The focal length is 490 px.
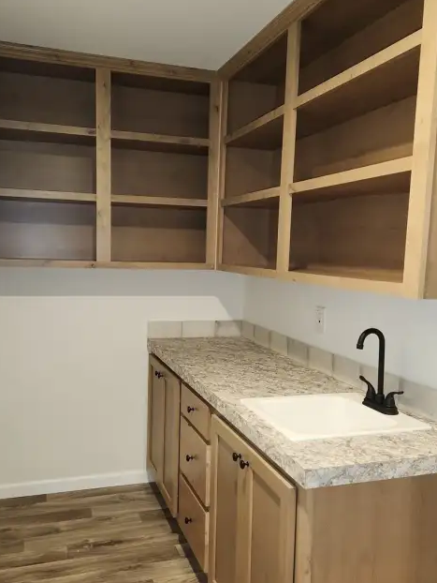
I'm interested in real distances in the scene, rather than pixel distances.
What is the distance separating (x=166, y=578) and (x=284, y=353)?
49.3 inches

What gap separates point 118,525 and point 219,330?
1299 millimetres

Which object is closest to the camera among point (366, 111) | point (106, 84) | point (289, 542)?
point (289, 542)

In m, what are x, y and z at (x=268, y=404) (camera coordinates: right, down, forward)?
(0.19, 0.43, 1.87)

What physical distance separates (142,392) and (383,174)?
2.10 metres

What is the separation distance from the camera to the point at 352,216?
7.28 ft

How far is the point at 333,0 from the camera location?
185 centimetres

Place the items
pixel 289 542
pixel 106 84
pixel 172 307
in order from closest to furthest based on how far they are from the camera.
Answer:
pixel 289 542, pixel 106 84, pixel 172 307

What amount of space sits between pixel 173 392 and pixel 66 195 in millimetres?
1171

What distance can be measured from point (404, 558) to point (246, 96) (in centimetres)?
231

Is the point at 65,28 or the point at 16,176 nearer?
the point at 65,28

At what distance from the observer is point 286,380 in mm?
2208

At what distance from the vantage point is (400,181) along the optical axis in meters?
1.64

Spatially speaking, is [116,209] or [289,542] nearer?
[289,542]

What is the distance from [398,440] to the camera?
150 centimetres

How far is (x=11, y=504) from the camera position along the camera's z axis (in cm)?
279

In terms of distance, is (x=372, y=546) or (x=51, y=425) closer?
(x=372, y=546)

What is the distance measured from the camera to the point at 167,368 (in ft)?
8.74

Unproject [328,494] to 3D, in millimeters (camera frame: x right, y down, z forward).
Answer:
(297, 548, 1336)

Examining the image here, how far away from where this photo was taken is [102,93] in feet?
8.36

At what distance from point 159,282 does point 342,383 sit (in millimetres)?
1359

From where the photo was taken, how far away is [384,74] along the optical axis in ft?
5.41

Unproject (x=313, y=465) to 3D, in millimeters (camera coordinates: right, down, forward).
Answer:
(251, 460, 1308)
